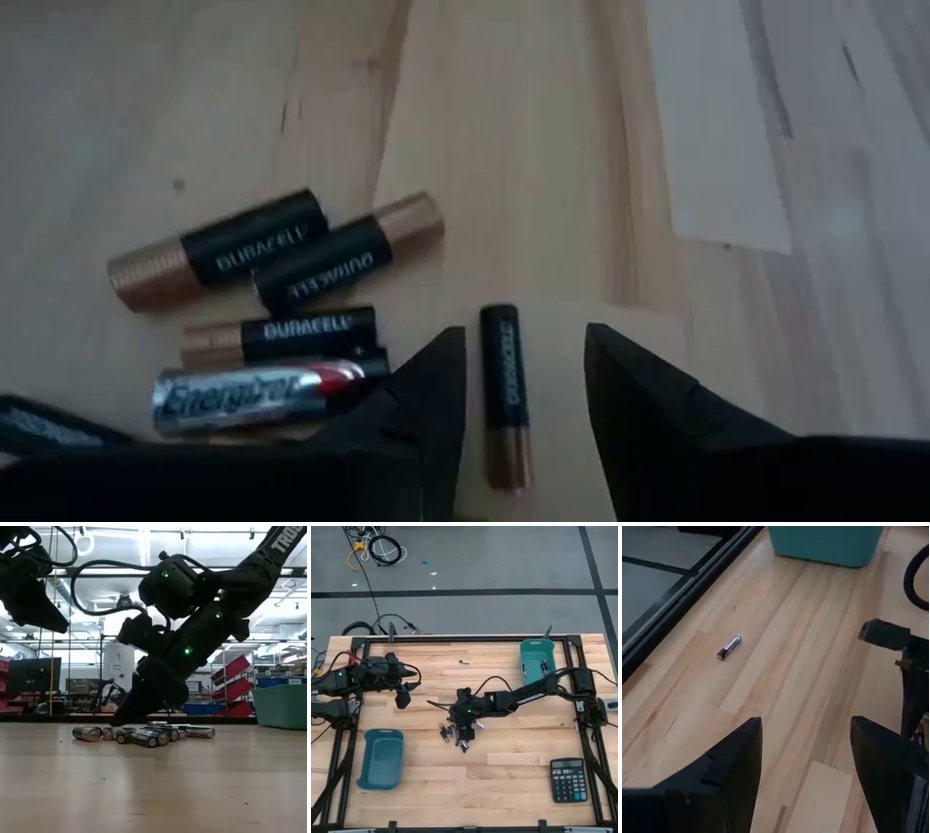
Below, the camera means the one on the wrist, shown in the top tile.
The slim black battery at pixel 502,389 — how long is it? I need it in centimetres. Round it. Say it as you would aloud.
Answer:
Four centimetres
the depth at the slim black battery at pixel 502,389? I need it in centimetres. Round it. Say it as you would aloud.
Answer:
Eleven centimetres
How much jaw opening does the slim black battery at pixel 502,389 require? I need it in centimetres. Round it. Say it as you would aloud.
Answer:
One centimetre
